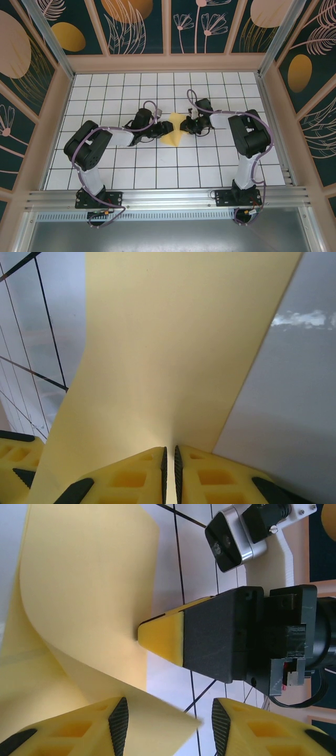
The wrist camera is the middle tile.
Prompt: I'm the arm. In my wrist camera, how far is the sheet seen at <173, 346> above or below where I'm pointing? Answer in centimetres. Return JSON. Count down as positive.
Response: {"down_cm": -4.9}

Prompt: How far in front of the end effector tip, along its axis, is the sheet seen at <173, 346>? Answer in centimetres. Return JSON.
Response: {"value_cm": 0.7}

